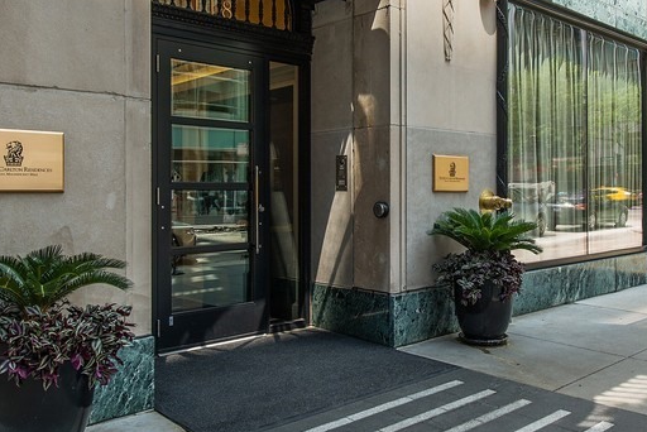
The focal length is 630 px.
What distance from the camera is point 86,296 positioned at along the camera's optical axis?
4.50 metres

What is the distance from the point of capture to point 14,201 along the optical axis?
426cm

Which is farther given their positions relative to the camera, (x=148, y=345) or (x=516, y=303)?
(x=516, y=303)

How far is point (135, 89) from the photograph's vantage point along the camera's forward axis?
469cm

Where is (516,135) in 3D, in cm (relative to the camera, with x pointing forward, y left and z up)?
(795, -251, 105)

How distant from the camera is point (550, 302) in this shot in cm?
812

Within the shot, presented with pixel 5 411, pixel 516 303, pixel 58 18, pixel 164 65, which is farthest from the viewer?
pixel 516 303

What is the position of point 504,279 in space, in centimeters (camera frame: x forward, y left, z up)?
(608, -180, -63)

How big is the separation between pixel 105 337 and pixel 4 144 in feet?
4.51

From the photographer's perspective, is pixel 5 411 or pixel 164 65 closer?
pixel 5 411

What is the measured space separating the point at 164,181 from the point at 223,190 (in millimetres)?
640

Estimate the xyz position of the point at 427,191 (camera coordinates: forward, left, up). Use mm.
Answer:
(6639, -1120, 264)

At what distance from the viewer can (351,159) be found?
675 centimetres

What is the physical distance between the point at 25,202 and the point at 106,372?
4.19ft

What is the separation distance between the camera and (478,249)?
6.33 meters

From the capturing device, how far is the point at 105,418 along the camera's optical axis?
4.57m

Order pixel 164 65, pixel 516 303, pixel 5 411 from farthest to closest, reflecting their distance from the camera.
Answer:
pixel 516 303 → pixel 164 65 → pixel 5 411

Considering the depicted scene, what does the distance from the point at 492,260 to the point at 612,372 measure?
1.54 meters

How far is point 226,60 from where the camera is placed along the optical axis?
21.4 ft

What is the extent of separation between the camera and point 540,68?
826 cm

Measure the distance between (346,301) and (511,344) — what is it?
5.90ft

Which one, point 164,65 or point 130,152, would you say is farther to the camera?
point 164,65

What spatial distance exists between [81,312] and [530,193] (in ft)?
19.9
